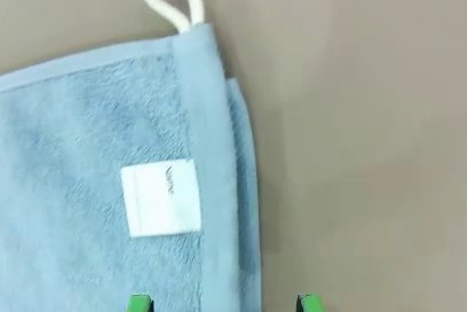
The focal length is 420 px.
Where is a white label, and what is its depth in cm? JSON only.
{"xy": [160, 189], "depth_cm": 18.7}
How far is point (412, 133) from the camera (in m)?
0.156
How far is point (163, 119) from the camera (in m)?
0.176
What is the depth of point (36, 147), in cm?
19.9
